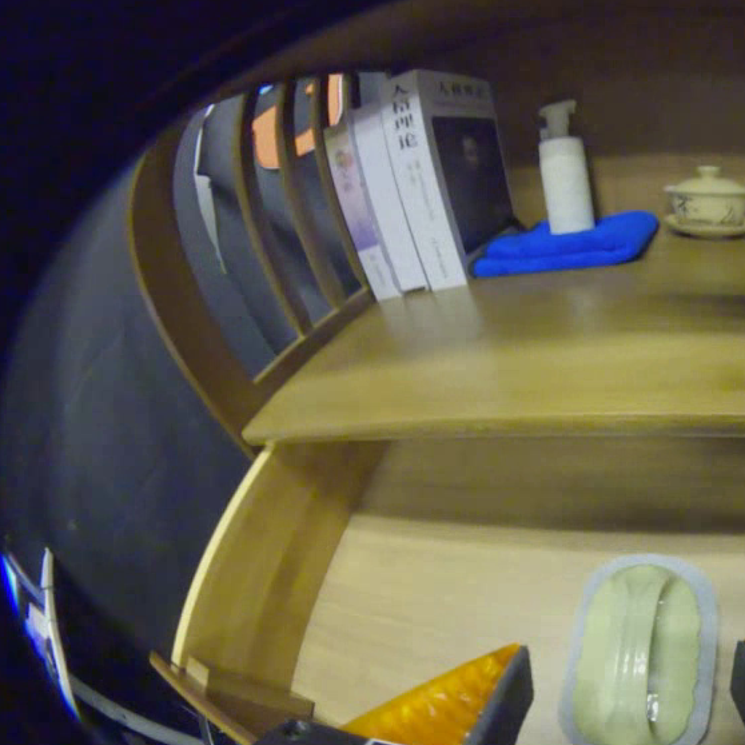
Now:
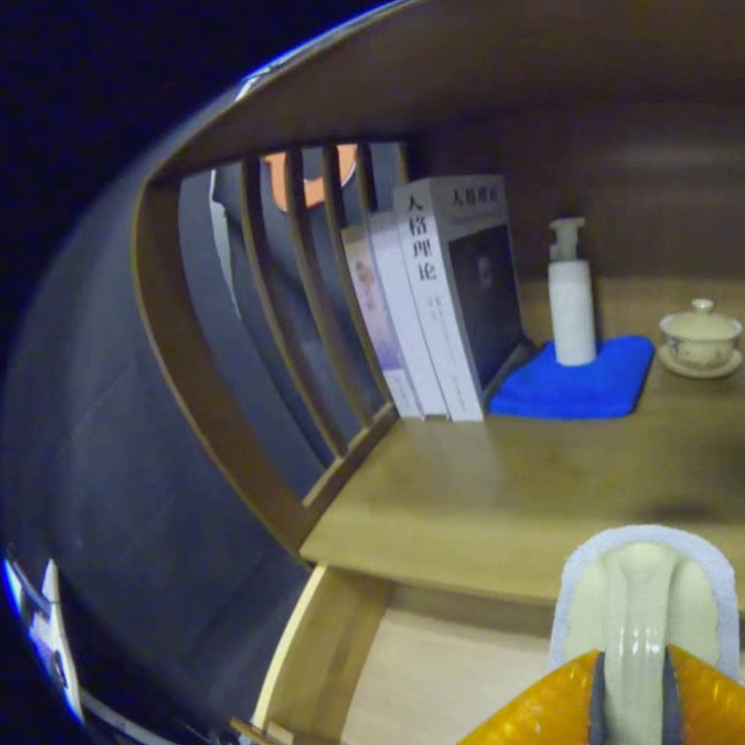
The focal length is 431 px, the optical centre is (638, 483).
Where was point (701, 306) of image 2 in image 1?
[707, 171]
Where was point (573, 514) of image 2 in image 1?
[572, 348]
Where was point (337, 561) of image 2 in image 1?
[284, 433]
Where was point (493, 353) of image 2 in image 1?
[480, 233]
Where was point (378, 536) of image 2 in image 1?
[336, 396]
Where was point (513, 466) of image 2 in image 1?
[497, 314]
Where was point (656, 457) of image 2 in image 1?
[671, 292]
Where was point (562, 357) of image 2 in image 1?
[557, 227]
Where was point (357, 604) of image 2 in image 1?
[311, 502]
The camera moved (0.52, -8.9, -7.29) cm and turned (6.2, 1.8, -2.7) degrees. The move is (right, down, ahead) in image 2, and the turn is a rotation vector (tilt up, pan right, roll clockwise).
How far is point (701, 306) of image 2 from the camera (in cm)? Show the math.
Same point in image 1: (707, 171)
Lens distortion: too large to triangulate
Estimated depth ~ 39.8 cm
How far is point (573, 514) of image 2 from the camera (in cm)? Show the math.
Same point in image 1: (572, 348)
Lens distortion: too large to triangulate
Estimated depth ~ 29.5 cm
